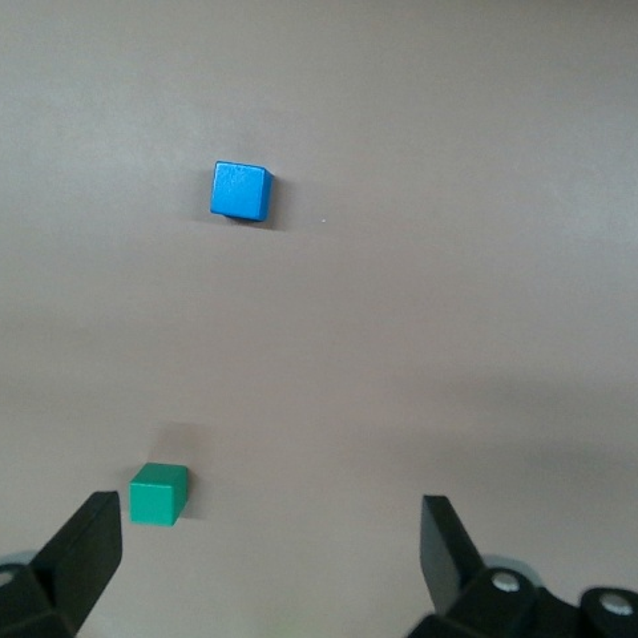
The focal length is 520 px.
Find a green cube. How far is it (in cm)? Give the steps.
Position in the image: (158, 495)
Opposite edges: (158, 464), (158, 525)
Apparent size = 525 − 464 = 61 px
True size ≈ 6.6 cm
Distance = focal length × true size ÷ apparent size = 520 × 6.6 ÷ 61 = 56.3 cm
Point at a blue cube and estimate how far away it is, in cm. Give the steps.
Position in the image: (241, 192)
Opposite edges: (212, 187), (271, 196)
Apparent size = √((271 − 212)² + (196 − 187)²) = 60 px
True size ≈ 6.0 cm
Distance = focal length × true size ÷ apparent size = 520 × 6.0 ÷ 60 = 52.0 cm
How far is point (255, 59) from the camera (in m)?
0.52
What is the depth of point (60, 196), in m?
0.55
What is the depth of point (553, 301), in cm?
54.4
